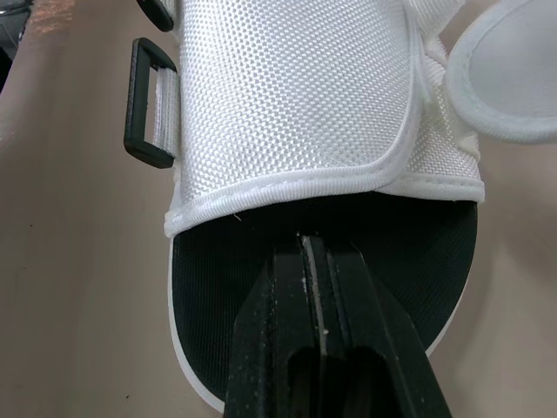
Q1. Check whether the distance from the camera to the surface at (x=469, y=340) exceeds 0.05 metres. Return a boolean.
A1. True

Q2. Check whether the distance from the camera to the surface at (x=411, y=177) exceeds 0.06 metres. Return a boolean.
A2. True

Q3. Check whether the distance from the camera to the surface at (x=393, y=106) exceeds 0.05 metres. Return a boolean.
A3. True

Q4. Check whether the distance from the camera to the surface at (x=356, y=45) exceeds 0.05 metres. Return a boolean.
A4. True

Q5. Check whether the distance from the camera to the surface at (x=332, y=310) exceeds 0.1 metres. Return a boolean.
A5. False

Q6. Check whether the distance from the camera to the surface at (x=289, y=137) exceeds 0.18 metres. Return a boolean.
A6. False

